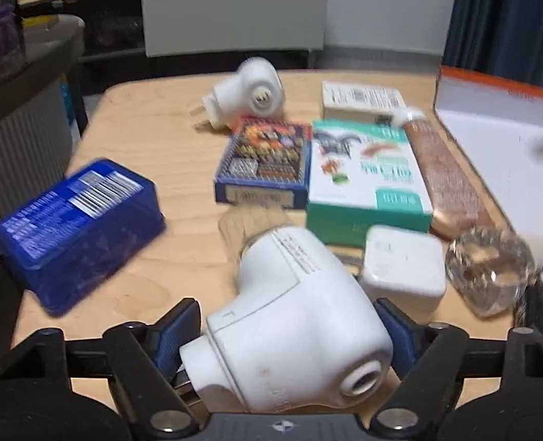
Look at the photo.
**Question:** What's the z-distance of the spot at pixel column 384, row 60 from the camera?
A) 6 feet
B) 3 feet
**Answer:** A)

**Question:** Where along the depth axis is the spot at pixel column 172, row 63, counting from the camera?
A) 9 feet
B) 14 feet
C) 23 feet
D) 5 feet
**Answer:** D)

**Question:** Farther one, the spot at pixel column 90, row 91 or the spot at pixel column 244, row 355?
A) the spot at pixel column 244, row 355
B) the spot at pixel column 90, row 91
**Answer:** B)

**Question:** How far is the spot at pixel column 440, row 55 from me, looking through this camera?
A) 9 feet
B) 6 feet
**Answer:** B)

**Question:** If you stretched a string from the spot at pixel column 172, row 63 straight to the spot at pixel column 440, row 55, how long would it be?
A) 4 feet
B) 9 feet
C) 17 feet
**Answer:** A)

